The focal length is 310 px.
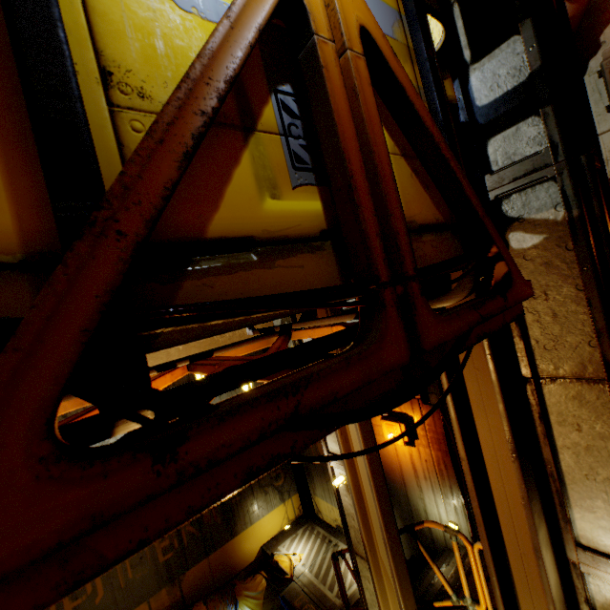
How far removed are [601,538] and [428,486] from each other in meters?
4.96

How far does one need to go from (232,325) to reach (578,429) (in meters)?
2.80

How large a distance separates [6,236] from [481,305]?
5.31 feet

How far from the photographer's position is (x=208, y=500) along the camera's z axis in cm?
66

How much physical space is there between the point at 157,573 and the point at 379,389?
10880 millimetres

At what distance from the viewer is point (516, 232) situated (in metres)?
2.34

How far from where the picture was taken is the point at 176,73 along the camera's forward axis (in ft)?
2.83

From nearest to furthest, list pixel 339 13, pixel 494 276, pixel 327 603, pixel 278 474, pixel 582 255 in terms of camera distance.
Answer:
pixel 339 13 → pixel 494 276 → pixel 582 255 → pixel 327 603 → pixel 278 474

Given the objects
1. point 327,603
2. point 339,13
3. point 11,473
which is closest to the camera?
point 11,473

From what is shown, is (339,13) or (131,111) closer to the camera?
(131,111)

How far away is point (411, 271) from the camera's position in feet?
3.68

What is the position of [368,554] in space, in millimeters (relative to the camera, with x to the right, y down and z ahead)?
(870, 3432, 4202)

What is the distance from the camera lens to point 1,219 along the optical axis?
1.98 feet

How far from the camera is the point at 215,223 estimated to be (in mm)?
866

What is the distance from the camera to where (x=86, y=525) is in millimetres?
491

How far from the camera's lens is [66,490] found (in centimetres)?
48

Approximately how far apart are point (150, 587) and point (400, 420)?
8.06 m

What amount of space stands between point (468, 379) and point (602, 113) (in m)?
3.69

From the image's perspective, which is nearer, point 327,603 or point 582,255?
point 582,255

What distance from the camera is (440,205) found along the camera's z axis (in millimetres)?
1635

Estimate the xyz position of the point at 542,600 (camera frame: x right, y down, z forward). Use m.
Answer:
(2.07, 2.58, 2.66)

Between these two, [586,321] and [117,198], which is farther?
[586,321]

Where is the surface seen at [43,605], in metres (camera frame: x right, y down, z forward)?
(-0.42, 0.48, 0.49)
